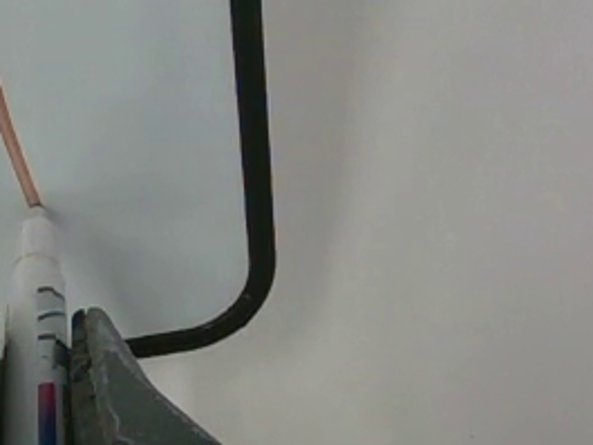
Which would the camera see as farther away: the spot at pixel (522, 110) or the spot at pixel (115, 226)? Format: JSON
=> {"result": "spot at pixel (522, 110)"}
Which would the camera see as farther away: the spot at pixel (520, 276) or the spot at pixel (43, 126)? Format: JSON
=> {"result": "spot at pixel (520, 276)"}
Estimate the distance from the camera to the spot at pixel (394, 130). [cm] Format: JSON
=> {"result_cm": 28.6}
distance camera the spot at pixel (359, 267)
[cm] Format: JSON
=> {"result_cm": 26.8}
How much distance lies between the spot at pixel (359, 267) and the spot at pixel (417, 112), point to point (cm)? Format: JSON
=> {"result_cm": 5.1}
